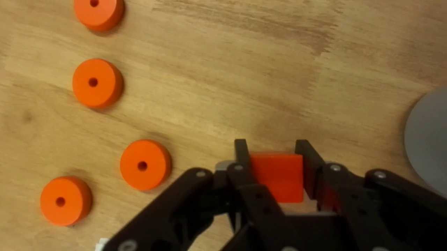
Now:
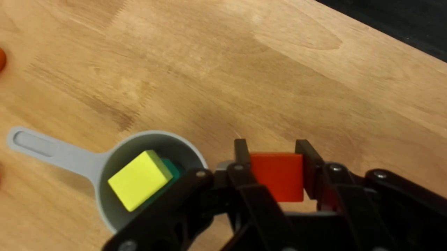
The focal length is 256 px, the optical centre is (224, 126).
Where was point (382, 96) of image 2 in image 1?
out of view
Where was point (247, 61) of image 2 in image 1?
out of view
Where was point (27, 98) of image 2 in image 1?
[170, 45]
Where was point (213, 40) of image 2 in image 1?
out of view
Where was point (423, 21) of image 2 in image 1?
out of view
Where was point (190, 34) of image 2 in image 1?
out of view
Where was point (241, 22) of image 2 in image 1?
out of view
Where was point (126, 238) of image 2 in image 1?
on the gripper
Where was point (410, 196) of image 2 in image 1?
on the gripper
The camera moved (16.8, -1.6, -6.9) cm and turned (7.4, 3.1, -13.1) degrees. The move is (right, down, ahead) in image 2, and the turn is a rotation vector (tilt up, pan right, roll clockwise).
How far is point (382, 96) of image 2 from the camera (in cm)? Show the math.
In image 1: out of view, so can't triangulate
Depth by eye ≈ 25.3 cm
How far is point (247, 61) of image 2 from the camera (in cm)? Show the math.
In image 1: out of view, so can't triangulate
Depth by eye ≈ 26.6 cm
